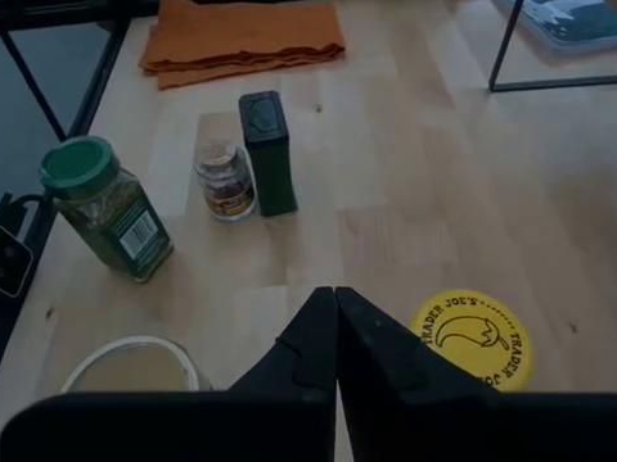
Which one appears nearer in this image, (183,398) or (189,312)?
(183,398)

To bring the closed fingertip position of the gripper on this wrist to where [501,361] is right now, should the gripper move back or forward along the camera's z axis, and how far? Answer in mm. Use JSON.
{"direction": "forward", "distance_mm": 51}

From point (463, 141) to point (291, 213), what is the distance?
0.578 ft

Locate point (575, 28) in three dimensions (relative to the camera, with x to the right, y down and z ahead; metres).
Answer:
(0.294, -0.223, 0.468)

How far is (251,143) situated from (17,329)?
0.724 ft

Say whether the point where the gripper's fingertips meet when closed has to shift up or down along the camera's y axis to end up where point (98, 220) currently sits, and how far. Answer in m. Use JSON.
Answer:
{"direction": "up", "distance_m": 0.026}

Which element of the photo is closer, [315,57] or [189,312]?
[189,312]

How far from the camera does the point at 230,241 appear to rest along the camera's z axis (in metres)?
0.336

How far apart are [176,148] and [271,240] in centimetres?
15.3

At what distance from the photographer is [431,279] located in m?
0.306

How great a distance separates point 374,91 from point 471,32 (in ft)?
0.532

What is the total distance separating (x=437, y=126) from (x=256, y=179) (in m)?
0.196

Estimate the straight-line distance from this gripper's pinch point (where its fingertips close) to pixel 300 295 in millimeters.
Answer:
197

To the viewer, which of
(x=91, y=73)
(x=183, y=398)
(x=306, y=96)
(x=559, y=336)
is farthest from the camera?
(x=91, y=73)

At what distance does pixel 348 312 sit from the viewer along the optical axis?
87 mm

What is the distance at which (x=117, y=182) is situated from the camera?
25.8 centimetres

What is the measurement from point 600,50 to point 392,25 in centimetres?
23.0

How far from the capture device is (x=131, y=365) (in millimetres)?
166

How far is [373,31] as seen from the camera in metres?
0.511

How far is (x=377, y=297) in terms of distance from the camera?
300 millimetres

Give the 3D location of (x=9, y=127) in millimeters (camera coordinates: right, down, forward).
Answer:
(-1369, -474, 1853)

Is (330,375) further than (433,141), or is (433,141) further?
(433,141)

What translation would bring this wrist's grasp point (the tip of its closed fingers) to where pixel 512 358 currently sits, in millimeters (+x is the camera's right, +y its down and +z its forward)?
(71, 30, 52)

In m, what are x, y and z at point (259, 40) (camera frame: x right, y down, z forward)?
(-0.059, -0.225, 0.491)

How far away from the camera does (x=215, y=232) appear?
1.122 ft

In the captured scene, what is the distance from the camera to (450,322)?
6.73 inches

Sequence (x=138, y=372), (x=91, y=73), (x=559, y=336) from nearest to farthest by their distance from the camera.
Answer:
(x=138, y=372) → (x=559, y=336) → (x=91, y=73)
